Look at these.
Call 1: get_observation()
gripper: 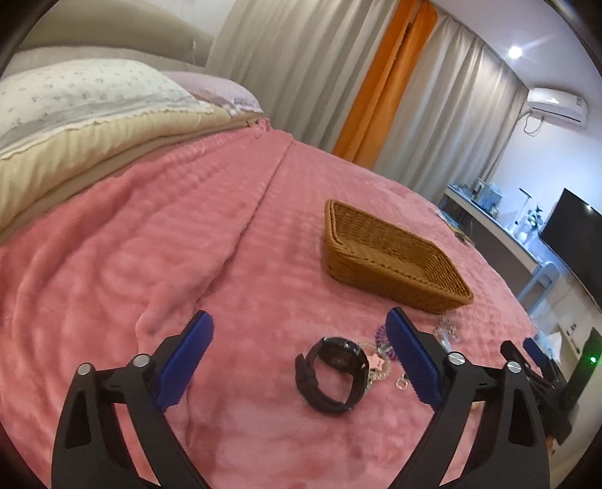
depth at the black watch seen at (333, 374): 20cm
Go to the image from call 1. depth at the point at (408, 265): 44cm
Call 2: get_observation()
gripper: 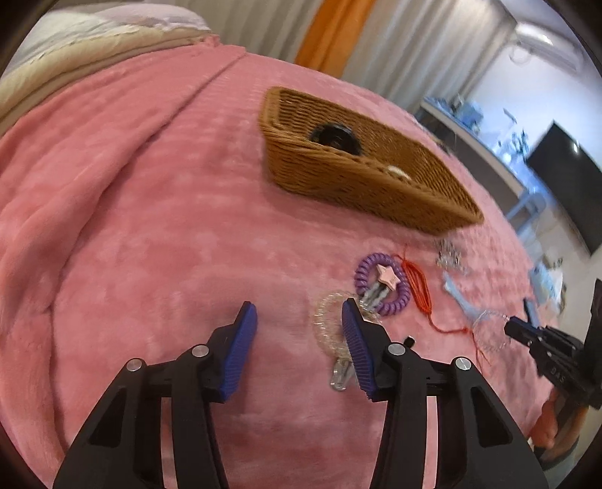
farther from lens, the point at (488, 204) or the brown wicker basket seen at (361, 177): the point at (488, 204)
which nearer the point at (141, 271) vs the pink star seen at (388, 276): the point at (141, 271)
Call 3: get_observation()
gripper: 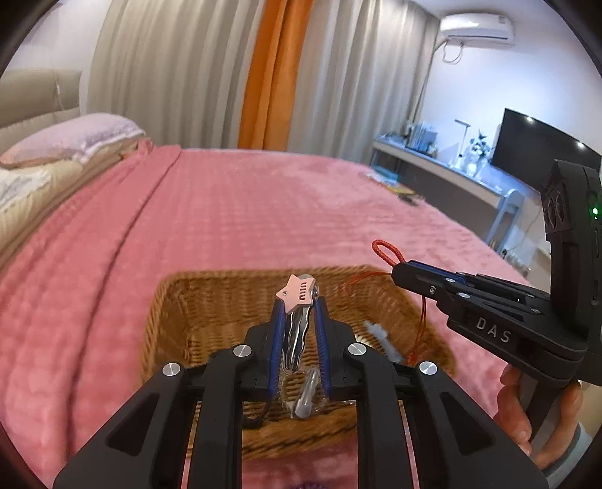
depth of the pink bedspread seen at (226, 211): 50cm
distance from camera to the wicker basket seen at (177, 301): 22cm
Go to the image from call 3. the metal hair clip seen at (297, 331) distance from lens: 11cm
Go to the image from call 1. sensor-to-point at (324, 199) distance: 58cm
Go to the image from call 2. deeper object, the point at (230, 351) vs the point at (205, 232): the point at (205, 232)
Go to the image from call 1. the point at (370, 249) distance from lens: 43cm
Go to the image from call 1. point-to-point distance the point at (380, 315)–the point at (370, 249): 17cm
